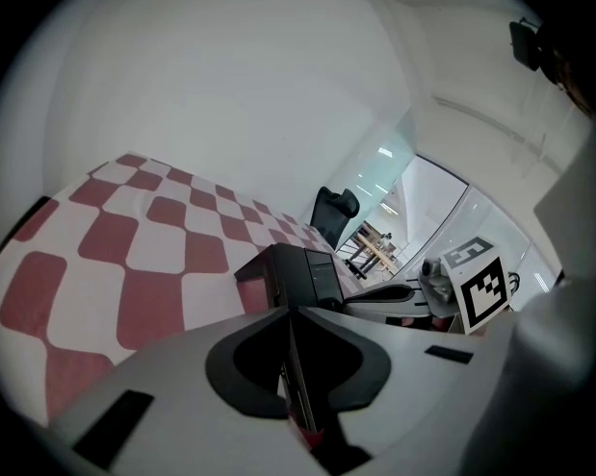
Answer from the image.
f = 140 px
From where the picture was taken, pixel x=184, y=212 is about 22.8cm away.
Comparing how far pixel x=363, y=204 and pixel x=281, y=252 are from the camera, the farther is pixel x=363, y=204.
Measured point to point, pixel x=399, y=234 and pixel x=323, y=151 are 343.8cm apart.
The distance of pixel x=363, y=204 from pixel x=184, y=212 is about 205.1cm.
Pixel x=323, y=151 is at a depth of 110.8cm.
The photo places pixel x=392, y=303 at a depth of 14.5cm.
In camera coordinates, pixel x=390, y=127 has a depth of 119.3cm.
